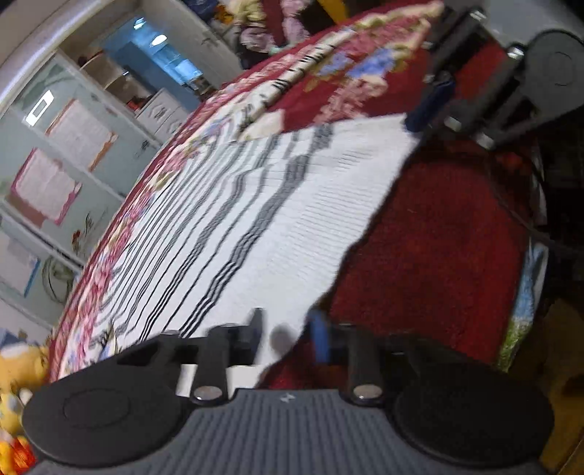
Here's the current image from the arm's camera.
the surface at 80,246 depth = 193cm
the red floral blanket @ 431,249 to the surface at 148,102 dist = 270cm
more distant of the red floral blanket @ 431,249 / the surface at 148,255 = The surface at 148,255
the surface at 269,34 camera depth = 149cm
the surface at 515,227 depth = 11cm
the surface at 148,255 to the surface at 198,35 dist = 285cm
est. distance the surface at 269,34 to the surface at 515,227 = 205cm
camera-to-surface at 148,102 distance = 203cm
